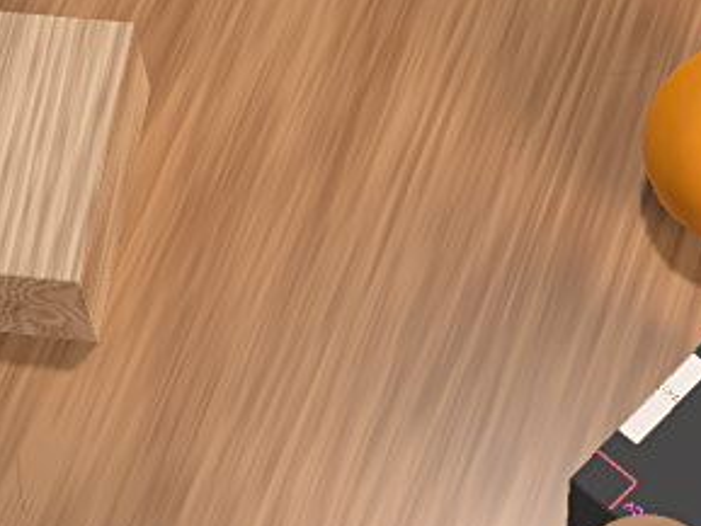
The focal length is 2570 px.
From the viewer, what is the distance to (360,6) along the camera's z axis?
95.3cm

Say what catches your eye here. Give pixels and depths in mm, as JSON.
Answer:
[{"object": "block", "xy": [44, 178], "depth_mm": 871}]

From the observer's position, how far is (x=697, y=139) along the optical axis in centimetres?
85.2

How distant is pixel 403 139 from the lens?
3.035 feet

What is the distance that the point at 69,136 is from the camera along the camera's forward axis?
0.878 m

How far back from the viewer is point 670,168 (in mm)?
861
